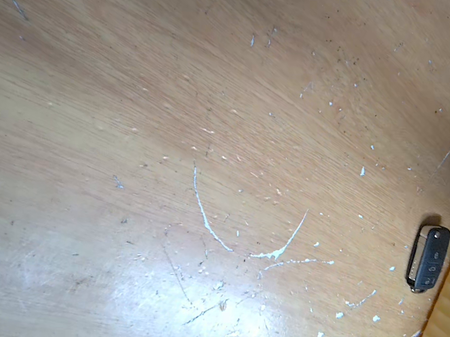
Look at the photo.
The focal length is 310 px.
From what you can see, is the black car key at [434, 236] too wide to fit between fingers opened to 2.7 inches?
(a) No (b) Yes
(a)
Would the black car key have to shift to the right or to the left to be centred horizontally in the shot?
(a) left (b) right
(a)
